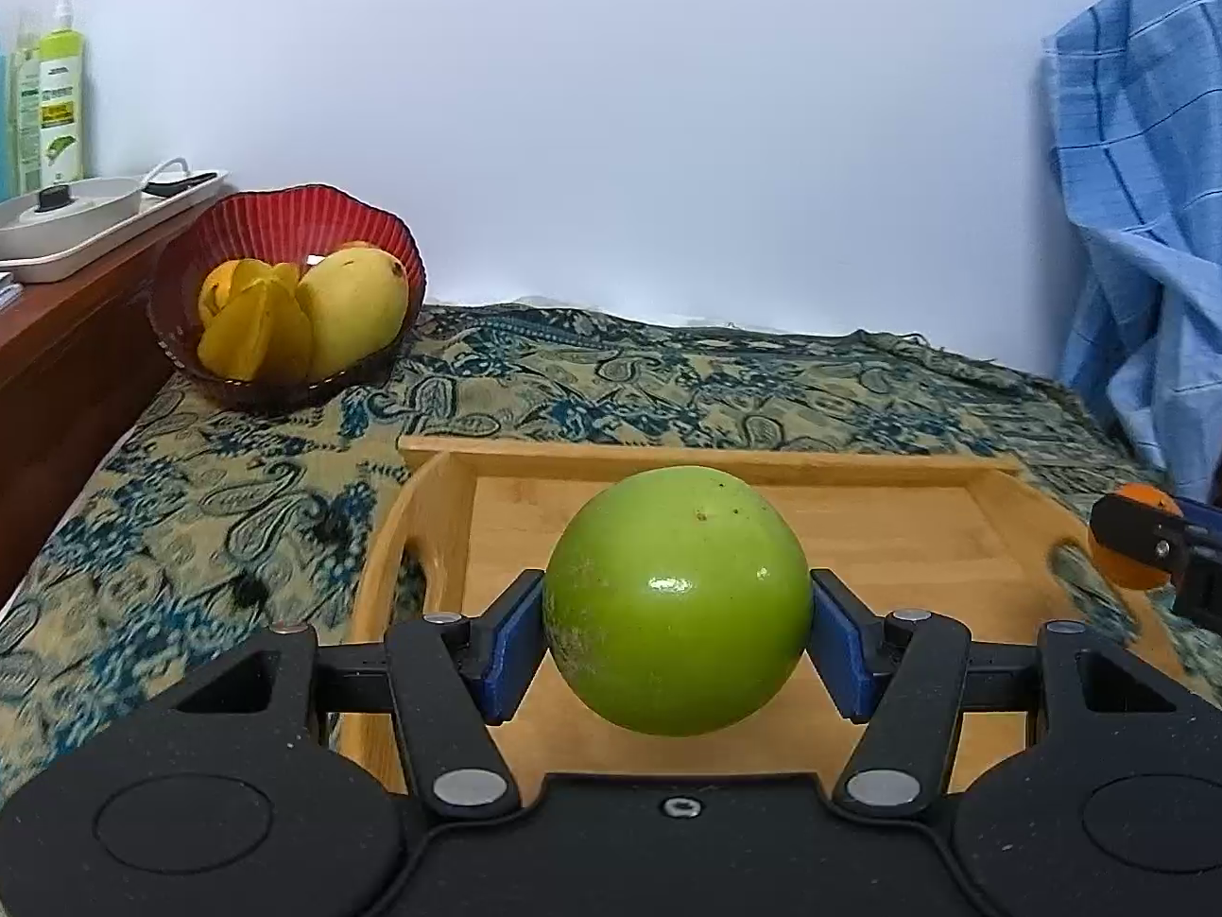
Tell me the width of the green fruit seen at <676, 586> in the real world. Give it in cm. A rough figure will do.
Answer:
5 centimetres
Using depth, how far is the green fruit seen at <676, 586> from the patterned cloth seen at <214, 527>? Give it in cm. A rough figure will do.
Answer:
32 centimetres
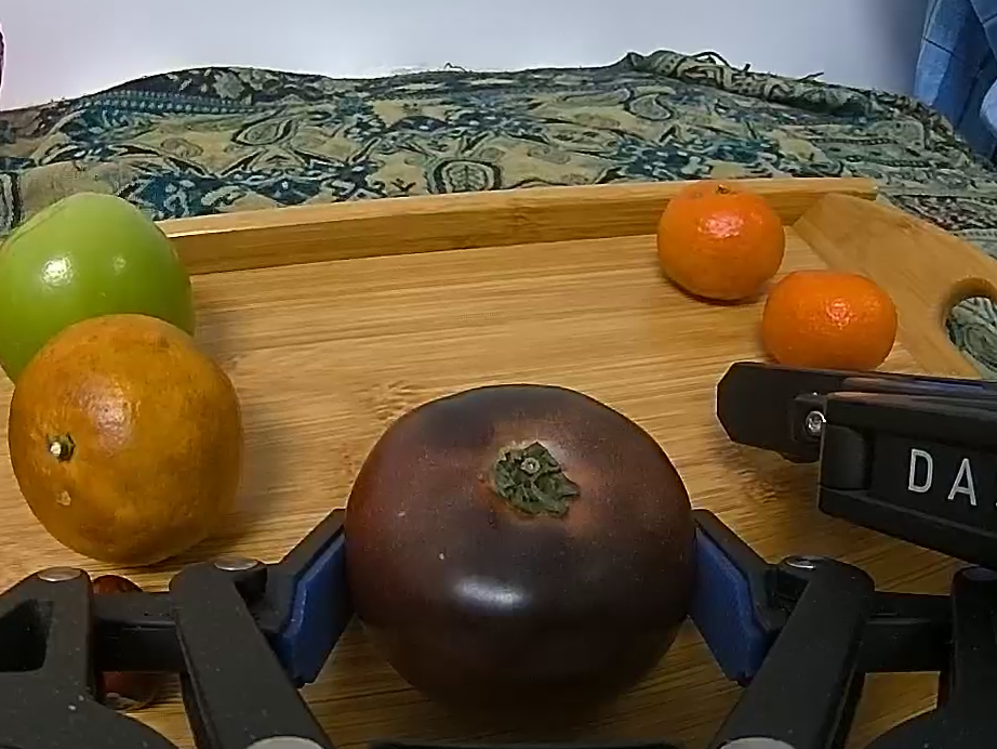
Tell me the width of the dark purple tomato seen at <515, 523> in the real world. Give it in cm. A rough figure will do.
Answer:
6 centimetres
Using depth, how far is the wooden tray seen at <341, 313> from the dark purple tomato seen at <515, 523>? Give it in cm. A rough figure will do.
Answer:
14 centimetres
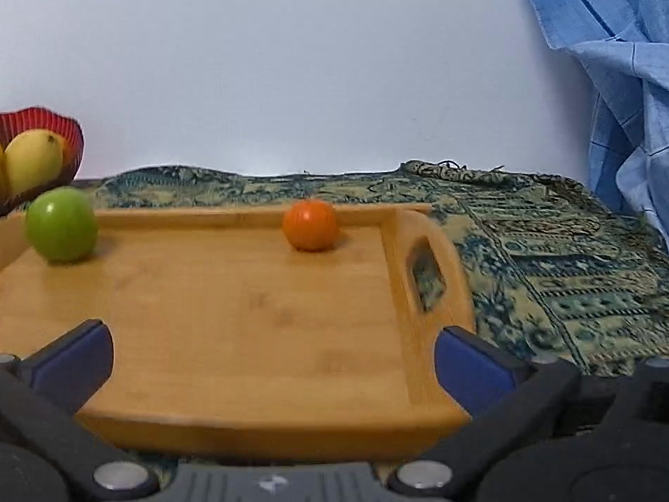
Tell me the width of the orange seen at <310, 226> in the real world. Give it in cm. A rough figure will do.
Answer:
4 centimetres
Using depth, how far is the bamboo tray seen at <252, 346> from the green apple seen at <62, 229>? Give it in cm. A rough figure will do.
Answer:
19 centimetres
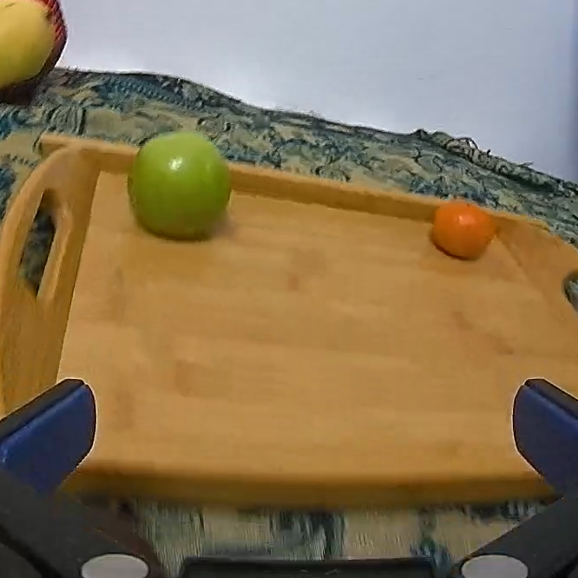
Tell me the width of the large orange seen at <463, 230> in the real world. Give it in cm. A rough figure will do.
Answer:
4 centimetres
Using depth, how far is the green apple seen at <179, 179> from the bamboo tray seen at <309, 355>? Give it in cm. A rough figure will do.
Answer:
12 centimetres
